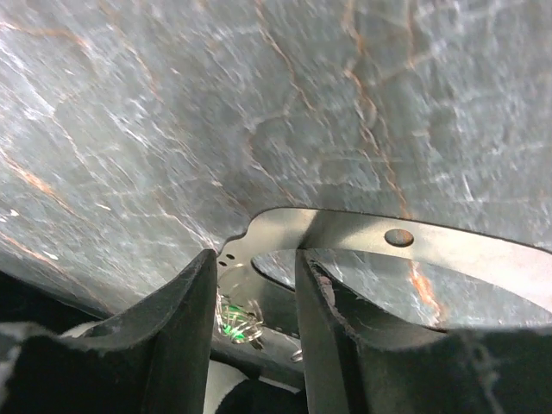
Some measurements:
| the spot at pixel (141, 260) depth value (inches) | 8 |
| camera-to-spot at pixel (418, 299) distance (inches) | 6 |
| closer one (the spot at pixel (211, 170), the spot at pixel (486, 203)) | spot at pixel (486, 203) |
| the spot at pixel (311, 327) observed depth (inches) | 4 |
| distance from camera to the spot at pixel (415, 179) (inches) | 4 |
